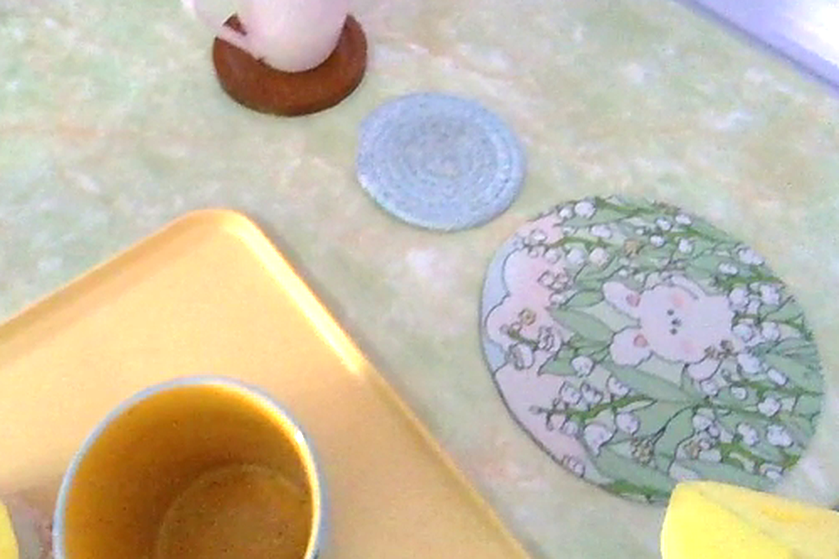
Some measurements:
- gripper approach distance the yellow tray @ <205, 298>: 257 millimeters
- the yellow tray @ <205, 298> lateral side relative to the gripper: left
